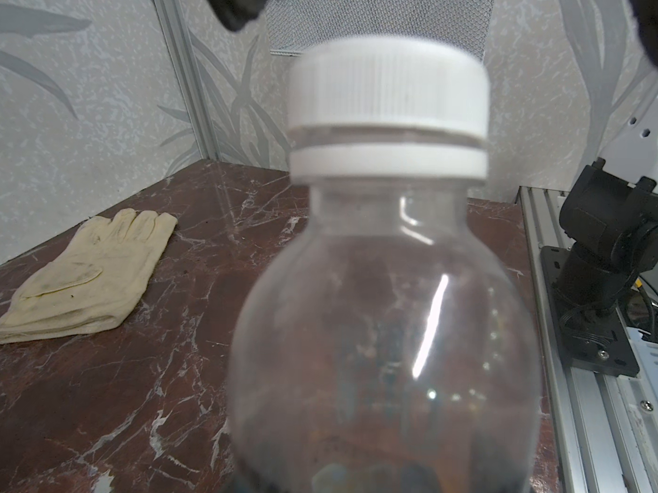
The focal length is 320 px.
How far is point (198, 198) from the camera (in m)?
0.59
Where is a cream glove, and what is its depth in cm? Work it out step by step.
Location: (80, 295)
Edge pixels: (36, 339), (161, 213)
Size in the image = √((161 − 36)² + (339 − 213)²) = 177 px
Actual size ≈ 23.2 cm
Distance from the camera = focal length × actual size / size in the image = 320 × 23.2 / 177 = 41.9 cm
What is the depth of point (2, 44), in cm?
43.5
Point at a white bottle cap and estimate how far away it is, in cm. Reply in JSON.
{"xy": [365, 82], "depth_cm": 4.7}
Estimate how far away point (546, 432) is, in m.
0.28
